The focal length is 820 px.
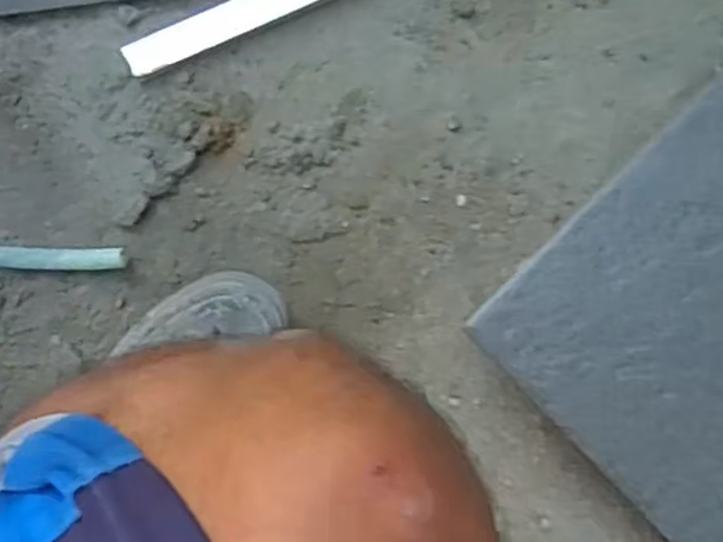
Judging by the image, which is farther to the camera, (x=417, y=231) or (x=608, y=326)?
(x=417, y=231)

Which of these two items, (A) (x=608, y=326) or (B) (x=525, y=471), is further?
(B) (x=525, y=471)

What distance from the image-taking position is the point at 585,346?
0.559 metres

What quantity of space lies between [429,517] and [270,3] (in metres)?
0.496

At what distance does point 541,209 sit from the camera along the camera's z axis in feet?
2.117

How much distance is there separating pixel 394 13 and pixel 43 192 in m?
0.310

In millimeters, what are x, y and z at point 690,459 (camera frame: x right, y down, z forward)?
(201, 114, 565)

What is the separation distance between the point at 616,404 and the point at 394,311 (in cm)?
16.3

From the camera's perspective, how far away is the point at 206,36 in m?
0.610

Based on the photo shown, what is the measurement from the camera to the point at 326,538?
19.0cm

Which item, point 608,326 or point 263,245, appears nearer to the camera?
point 608,326

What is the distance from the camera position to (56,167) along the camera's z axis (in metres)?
0.609

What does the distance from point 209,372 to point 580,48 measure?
1.692 ft

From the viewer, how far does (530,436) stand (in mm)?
649

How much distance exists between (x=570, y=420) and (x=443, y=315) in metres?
0.121

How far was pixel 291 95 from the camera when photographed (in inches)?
24.79

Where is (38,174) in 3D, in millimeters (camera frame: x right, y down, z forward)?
(-250, -74, 608)

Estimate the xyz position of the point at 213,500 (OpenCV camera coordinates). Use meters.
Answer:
(-0.035, 0.053, 0.198)

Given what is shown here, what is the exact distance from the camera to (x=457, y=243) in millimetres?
641

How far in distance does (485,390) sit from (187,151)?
0.284m

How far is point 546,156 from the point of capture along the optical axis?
65.0 cm
